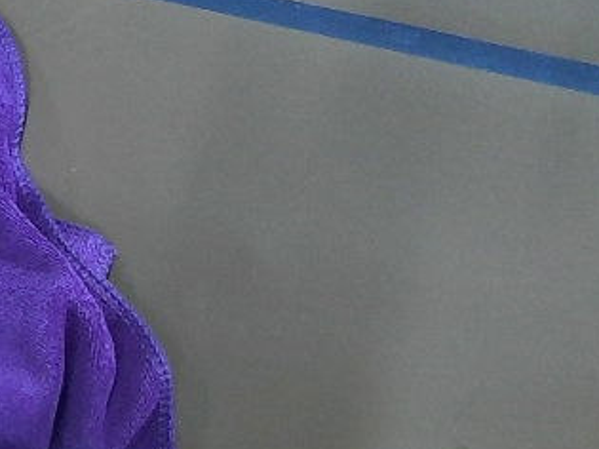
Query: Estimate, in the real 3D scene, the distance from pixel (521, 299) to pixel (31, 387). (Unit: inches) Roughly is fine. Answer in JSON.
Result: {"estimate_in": 7}
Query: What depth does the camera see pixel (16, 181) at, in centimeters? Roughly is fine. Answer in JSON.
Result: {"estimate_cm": 33}
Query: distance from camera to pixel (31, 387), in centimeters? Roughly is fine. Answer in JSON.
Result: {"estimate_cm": 29}
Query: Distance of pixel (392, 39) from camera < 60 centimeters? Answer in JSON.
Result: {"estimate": true}
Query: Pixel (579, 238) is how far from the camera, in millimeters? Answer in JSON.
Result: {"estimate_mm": 316}
